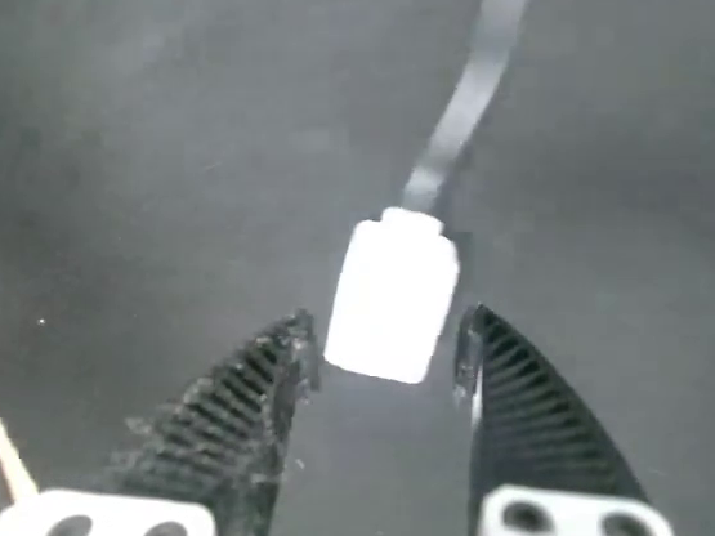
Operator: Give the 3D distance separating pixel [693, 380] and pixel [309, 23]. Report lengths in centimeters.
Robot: Around 18.1 cm
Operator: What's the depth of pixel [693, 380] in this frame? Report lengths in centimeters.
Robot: Around 21.3 cm
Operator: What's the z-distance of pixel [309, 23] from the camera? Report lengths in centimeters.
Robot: Around 16.6 cm
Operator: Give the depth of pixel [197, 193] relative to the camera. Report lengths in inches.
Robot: Around 7.6 in
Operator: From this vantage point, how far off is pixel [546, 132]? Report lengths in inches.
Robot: Around 6.9 in
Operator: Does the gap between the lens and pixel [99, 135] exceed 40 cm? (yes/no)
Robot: No
